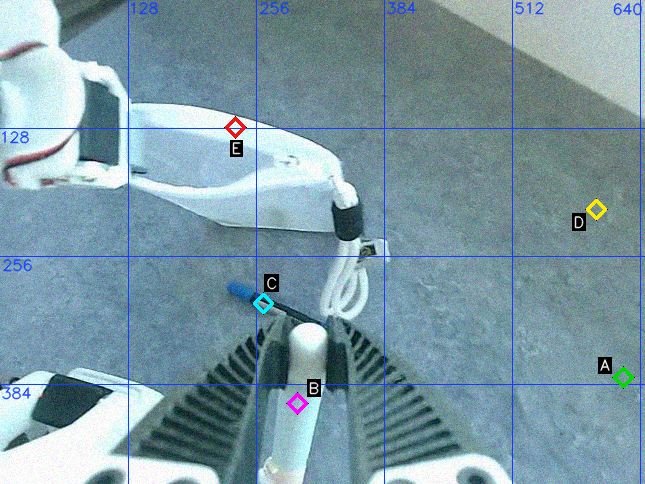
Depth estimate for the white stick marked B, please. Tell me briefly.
Its depth is about 13.5 cm.
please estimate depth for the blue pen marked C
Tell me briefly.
It's 37.8 cm away.
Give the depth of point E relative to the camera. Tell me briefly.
The depth is 22.9 cm.
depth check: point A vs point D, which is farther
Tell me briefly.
Point D lies farther out.
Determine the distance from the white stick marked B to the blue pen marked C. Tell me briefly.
I'd say 24.9 cm.
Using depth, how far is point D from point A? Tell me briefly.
Just about 14.9 cm.
